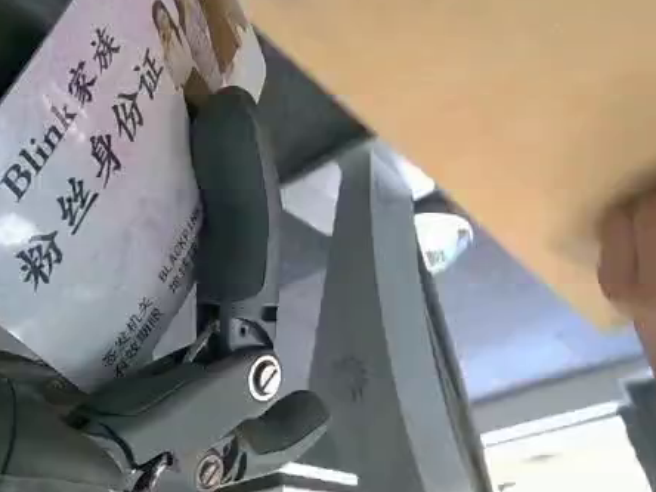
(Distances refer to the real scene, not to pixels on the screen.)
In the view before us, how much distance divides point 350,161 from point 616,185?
1.111 metres

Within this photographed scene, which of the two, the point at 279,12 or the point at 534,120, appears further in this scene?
the point at 534,120

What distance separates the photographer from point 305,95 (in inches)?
49.96

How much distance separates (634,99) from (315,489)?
3.168 meters

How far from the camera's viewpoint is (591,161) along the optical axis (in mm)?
346

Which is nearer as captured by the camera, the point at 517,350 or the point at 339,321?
the point at 339,321

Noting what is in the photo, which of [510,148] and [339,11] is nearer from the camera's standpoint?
[339,11]

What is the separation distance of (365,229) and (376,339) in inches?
9.47

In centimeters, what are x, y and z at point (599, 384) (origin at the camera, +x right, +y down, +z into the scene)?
(124.9, 65.4, 324.7)

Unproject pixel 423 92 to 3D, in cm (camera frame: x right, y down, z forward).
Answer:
(3.9, -6.5, 27.9)

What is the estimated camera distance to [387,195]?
4.890ft

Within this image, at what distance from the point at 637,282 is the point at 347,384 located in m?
0.936

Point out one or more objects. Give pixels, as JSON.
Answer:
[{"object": "white printed card", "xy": [87, 198]}]

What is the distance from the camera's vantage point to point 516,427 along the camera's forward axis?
3415 millimetres

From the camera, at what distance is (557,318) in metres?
2.633

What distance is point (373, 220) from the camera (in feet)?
4.582

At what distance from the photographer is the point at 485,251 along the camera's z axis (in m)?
2.044

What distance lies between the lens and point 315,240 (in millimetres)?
1772
